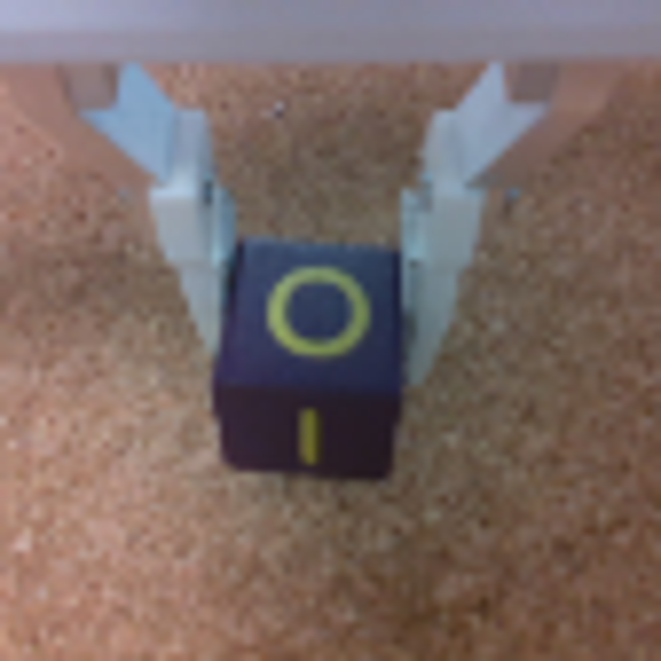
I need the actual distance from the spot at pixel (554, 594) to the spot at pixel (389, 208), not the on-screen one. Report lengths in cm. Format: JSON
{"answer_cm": 12.6}
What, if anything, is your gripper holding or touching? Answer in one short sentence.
It appears to be gripping a dark cube between its two fingers.
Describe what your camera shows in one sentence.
A dark purple cube with yellow markings sits between two pale gripper fingers above a speckled brown, cork-like surface.
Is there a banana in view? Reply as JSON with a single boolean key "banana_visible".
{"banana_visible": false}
